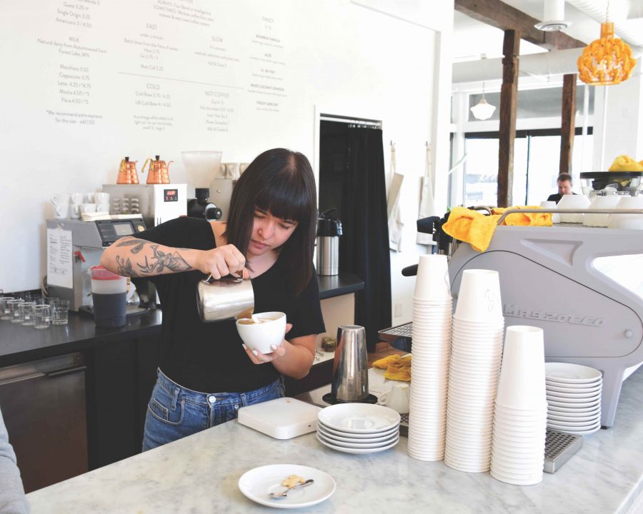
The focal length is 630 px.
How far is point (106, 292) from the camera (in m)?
2.605
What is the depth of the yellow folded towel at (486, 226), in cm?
160.5
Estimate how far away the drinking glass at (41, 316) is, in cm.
258.2
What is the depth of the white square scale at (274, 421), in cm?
141.6
